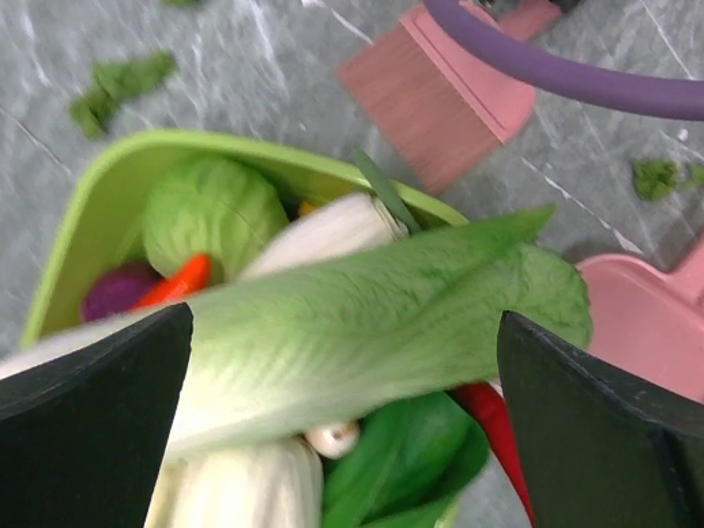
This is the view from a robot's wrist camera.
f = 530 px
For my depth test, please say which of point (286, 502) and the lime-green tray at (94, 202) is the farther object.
lime-green tray at (94, 202)
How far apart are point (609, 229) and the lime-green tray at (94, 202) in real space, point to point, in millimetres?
352
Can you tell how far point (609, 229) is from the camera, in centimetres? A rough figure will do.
38
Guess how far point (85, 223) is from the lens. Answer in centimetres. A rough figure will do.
35
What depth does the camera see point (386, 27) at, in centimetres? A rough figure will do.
40
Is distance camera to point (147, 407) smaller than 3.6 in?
no
